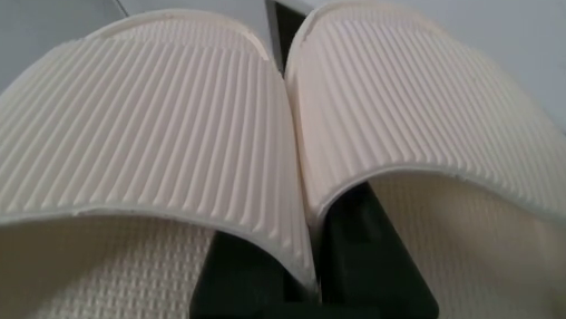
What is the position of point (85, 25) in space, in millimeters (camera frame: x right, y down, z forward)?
(-819, -556, 1451)

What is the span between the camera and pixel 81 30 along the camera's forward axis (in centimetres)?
144.6

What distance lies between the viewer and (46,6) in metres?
1.528

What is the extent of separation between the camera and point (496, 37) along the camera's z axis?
0.823ft

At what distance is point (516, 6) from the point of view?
262mm

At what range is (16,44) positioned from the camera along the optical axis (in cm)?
146.9

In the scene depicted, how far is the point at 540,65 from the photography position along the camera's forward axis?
24.0 centimetres

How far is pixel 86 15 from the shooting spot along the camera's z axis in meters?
1.480

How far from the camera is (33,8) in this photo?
1.531 meters

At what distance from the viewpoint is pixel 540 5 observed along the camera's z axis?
0.262m
